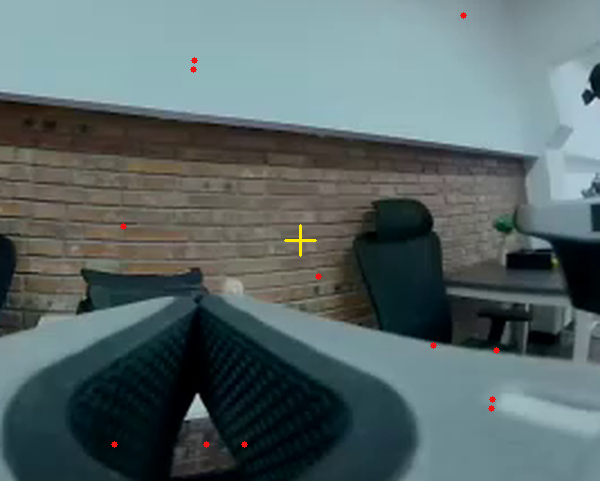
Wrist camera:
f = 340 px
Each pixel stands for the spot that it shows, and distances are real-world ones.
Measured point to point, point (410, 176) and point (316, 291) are 0.80 metres apart.
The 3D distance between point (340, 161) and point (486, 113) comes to 1.24 metres.
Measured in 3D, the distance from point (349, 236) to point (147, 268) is 0.87 metres.
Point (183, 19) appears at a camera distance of 0.94 metres.
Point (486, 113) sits 2.06 metres from the camera.
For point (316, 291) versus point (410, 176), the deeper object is point (410, 176).
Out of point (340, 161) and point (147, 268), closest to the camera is point (147, 268).
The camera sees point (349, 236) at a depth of 1.56 metres.
